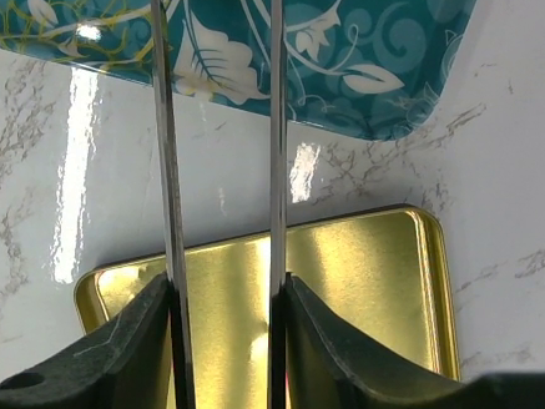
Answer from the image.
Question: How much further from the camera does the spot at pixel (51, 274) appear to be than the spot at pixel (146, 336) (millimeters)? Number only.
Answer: 141

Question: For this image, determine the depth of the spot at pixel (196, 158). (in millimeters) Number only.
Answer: 224

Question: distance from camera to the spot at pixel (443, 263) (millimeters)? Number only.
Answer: 229

